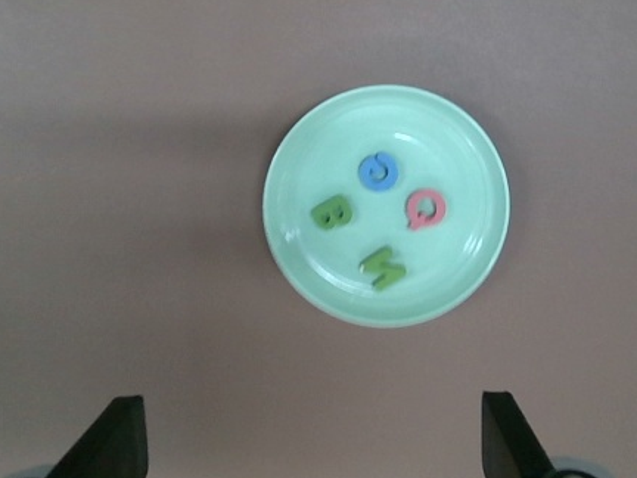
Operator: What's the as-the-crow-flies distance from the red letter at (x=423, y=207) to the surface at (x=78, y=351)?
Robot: Around 34.0 centimetres.
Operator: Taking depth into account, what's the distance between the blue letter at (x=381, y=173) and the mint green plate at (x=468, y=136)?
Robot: Straight line: 7.6 centimetres.
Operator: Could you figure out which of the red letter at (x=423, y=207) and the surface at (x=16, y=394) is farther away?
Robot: The surface at (x=16, y=394).
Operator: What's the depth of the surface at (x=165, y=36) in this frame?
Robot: Estimated at 46.1 centimetres.
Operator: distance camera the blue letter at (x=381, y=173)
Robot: That's 46.8 centimetres.
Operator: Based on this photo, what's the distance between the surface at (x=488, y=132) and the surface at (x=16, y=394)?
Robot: Best guess: 49.2 centimetres.
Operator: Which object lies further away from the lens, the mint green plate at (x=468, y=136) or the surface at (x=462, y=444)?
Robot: The surface at (x=462, y=444) sits farther back.
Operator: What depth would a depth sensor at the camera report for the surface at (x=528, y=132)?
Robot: The depth is 45.1 centimetres.
